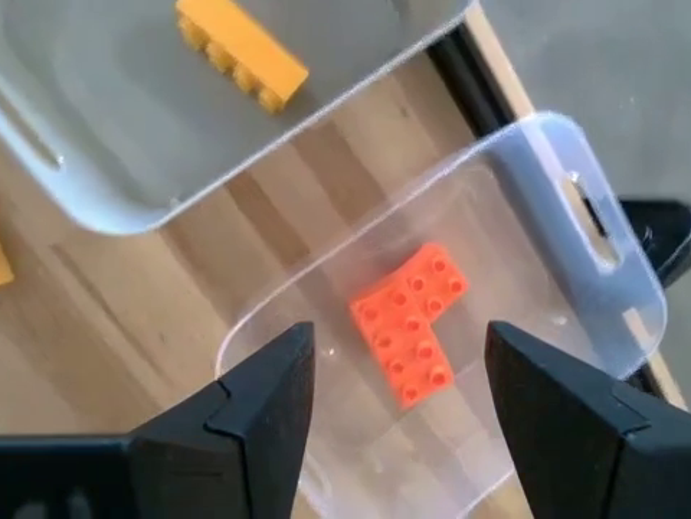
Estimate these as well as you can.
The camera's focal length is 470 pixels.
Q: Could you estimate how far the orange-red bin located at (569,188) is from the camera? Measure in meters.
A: approx. 0.235 m
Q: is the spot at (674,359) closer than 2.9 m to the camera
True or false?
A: true
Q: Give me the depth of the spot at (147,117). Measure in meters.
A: approx. 0.246 m
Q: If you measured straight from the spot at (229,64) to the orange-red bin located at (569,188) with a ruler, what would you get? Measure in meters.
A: approx. 0.183 m
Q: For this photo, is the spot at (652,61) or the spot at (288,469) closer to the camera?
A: the spot at (288,469)
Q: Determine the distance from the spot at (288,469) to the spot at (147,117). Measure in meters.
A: approx. 0.220 m
